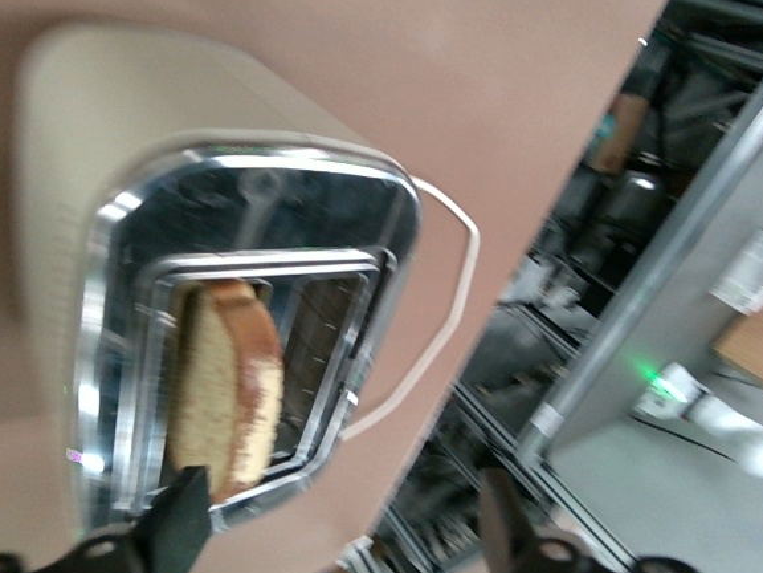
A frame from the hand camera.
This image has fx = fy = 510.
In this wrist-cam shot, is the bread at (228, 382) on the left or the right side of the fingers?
Left.

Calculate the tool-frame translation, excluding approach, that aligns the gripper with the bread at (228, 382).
48 mm left, then 24 mm up.

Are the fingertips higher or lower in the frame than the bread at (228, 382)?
Lower.

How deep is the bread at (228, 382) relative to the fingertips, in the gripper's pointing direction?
Around 35 mm.

